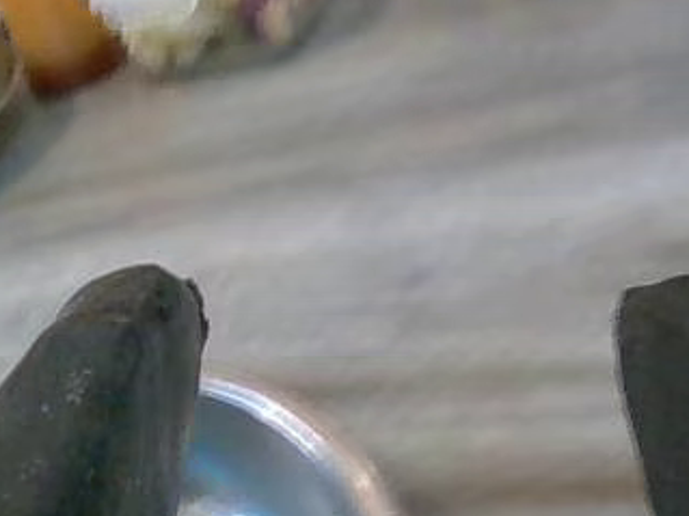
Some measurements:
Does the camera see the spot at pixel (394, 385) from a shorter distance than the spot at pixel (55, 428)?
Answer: No.
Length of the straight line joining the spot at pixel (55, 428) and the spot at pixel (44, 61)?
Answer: About 0.358 m.
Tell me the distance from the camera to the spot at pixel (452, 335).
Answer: About 0.182 m.
